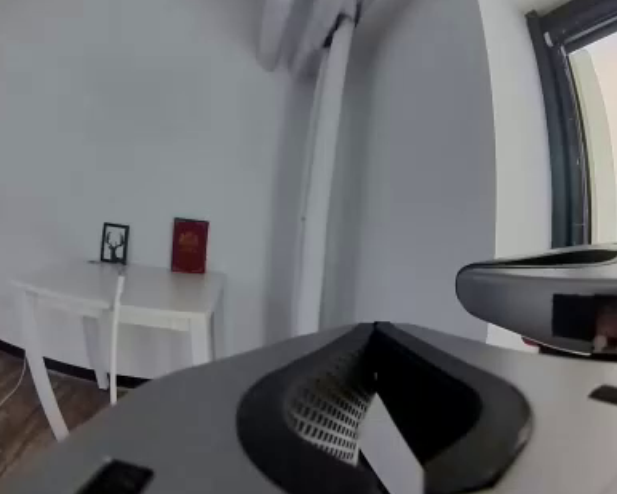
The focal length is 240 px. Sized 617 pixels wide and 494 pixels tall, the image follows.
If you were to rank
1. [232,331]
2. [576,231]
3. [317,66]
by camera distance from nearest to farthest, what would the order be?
[576,231], [317,66], [232,331]

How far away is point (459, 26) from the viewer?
14.75 inches

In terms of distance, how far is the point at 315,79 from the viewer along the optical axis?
1310 mm

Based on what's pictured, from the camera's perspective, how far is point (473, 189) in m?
0.412

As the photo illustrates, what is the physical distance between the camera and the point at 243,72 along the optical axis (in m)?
1.228

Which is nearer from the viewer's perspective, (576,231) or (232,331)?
(576,231)

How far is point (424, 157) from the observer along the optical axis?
22.87 inches

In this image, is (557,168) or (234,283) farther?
(234,283)

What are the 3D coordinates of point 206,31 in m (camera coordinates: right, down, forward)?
(-0.717, -1.273, 1.139)

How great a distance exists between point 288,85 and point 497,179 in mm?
1368

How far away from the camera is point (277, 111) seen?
1.301 metres

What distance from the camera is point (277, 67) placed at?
1260 mm

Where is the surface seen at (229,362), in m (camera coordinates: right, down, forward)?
(-0.029, 0.042, 0.087)

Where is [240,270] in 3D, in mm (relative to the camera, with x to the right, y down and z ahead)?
(-374, 135, 1373)

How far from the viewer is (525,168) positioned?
0.354 m

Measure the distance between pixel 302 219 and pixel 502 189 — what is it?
0.774 m

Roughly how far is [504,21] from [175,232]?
157.8 cm

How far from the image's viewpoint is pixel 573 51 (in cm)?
25.0

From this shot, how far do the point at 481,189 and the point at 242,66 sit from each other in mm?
1487

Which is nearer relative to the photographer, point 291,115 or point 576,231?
point 576,231

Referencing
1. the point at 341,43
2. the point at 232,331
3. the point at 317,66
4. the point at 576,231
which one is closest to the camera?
the point at 576,231

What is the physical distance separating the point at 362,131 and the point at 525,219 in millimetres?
868

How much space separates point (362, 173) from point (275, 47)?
0.845 m
